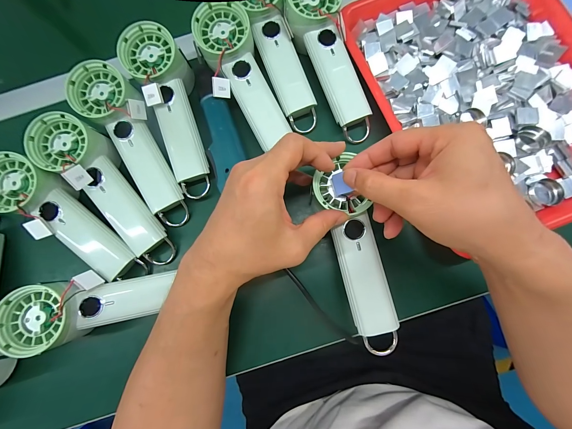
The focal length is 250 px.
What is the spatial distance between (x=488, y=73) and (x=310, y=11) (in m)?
0.23

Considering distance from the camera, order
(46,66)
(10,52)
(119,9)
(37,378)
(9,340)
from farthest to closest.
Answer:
(119,9), (46,66), (10,52), (37,378), (9,340)

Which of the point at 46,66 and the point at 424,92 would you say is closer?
the point at 424,92

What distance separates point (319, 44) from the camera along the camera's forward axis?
28.2cm

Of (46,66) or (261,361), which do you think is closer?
(261,361)

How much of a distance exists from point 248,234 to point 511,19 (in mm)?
415

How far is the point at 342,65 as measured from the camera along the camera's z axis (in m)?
0.28

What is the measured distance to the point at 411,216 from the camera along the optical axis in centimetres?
17.2

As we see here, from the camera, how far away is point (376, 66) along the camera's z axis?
0.30 m

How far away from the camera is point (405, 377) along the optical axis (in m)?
0.37

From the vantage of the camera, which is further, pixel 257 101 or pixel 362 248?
pixel 257 101

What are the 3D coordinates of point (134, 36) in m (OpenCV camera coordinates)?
(-0.169, -0.198, 0.275)

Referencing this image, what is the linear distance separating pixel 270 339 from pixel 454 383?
0.920 ft

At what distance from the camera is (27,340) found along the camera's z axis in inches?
9.09

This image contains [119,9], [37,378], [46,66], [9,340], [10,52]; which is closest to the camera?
[9,340]

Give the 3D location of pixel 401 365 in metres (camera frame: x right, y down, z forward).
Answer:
(0.178, 0.232, 0.378)

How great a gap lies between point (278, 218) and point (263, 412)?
1.241ft

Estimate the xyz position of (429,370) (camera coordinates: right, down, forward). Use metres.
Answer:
(0.212, 0.231, 0.364)

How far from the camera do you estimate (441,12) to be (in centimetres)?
31.7

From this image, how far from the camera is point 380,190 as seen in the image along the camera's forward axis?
18.2cm

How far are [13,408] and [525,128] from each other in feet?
2.15

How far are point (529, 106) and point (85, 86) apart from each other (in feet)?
1.64

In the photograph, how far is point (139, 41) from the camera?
27.8cm
